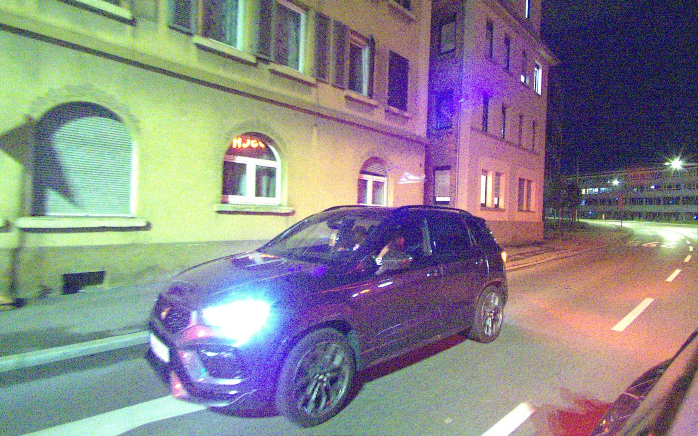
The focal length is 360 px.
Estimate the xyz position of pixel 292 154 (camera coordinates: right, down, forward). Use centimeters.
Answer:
(-124, -137, 860)

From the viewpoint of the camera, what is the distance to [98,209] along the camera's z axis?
616cm

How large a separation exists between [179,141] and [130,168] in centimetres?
96

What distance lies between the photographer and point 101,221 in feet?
19.4

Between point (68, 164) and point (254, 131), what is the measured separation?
11.2ft

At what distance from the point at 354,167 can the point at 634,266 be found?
904cm

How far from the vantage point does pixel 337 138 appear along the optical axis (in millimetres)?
9569

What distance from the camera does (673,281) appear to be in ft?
27.8

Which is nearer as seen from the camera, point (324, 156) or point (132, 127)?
point (132, 127)

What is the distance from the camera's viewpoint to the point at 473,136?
14.6 metres

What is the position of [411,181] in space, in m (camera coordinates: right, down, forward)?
(2.22, -1.02, 11.90)

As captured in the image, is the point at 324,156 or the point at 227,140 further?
the point at 324,156

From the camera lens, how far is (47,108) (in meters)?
5.56

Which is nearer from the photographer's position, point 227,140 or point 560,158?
point 227,140

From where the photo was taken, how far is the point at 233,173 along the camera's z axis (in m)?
8.22

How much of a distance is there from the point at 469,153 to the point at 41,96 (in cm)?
1318

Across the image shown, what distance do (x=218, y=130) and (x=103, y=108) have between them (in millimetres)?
1962

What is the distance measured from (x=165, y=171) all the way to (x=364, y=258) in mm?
4352

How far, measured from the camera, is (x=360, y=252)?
466cm

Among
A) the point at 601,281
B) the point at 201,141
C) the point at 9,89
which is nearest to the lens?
the point at 9,89

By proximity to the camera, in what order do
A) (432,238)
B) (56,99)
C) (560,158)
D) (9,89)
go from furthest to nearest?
(560,158)
(56,99)
(9,89)
(432,238)

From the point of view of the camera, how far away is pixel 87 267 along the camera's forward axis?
19.1 ft

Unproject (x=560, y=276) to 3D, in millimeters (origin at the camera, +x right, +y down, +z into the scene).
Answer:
(5399, 1504, 9020)
